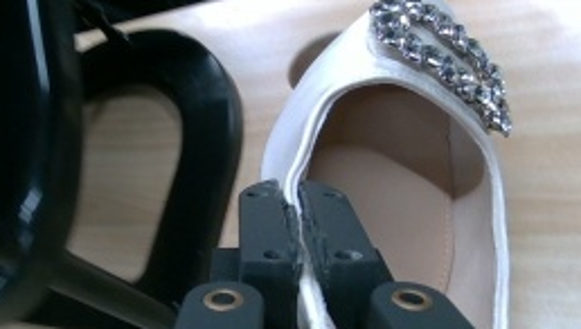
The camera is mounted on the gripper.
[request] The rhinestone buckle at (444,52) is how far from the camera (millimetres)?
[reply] 168 mm
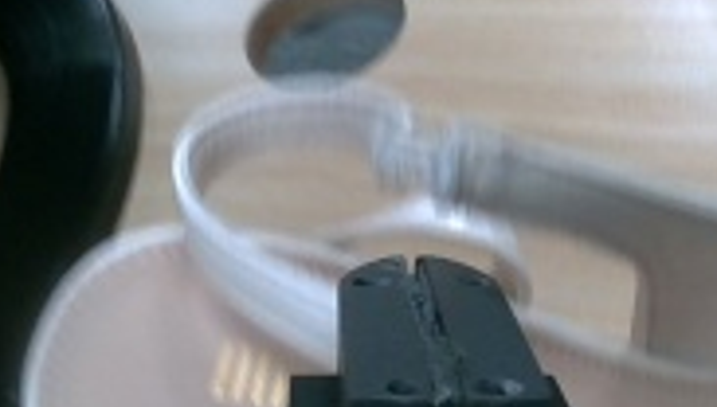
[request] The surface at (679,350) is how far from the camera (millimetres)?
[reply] 175 mm
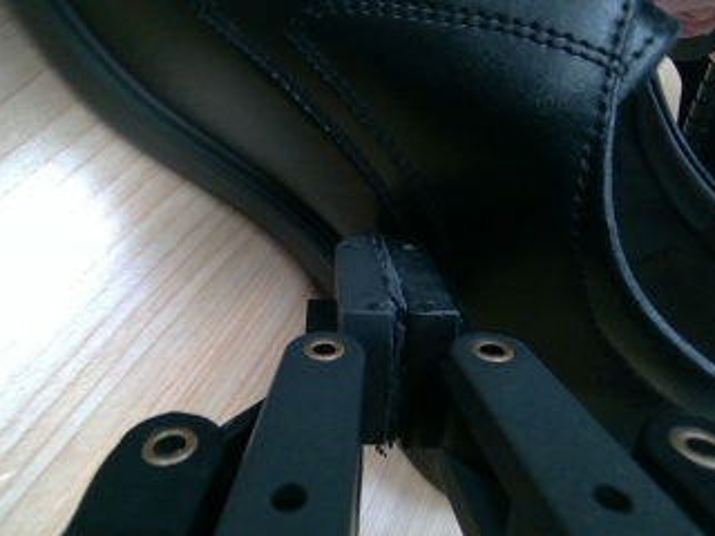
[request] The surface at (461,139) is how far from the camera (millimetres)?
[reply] 106 mm
